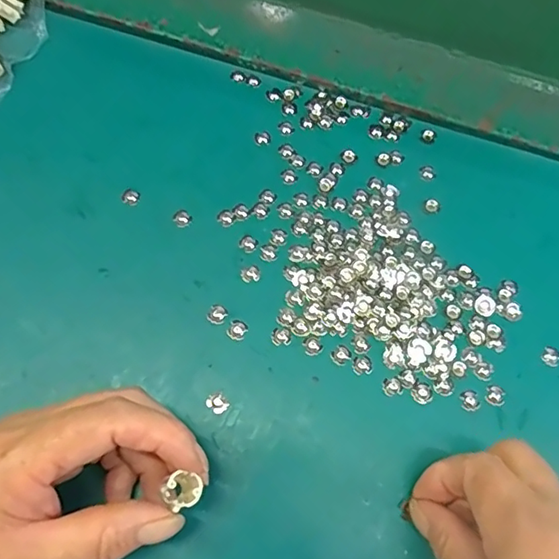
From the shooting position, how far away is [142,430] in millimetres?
202

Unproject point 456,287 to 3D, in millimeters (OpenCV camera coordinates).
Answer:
(98, 4, 296)

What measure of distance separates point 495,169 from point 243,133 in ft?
0.51

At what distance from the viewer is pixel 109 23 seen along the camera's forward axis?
348 mm

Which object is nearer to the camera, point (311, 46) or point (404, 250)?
point (404, 250)

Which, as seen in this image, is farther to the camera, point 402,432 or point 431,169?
point 431,169

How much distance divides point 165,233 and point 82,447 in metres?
0.14

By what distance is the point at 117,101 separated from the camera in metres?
0.33

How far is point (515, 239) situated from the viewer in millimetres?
308

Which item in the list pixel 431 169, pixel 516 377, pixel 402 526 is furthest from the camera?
pixel 431 169

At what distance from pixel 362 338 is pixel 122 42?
23.7 centimetres

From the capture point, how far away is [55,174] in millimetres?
311

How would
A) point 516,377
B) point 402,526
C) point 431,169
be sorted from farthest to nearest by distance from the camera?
point 431,169 > point 516,377 > point 402,526

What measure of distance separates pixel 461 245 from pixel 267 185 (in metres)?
0.12

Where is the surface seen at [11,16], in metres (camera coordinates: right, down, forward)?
(-0.169, -0.166, 0.342)

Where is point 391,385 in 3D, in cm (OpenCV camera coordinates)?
(5.8, 5.5, 27.6)

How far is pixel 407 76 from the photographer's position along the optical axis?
0.34 metres

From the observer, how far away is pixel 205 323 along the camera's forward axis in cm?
28.4

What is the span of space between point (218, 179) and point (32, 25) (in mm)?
163

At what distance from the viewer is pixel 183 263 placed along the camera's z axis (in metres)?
0.30

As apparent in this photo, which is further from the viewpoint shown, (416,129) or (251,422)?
(416,129)

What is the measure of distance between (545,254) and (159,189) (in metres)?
0.23

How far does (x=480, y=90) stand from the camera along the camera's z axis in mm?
336
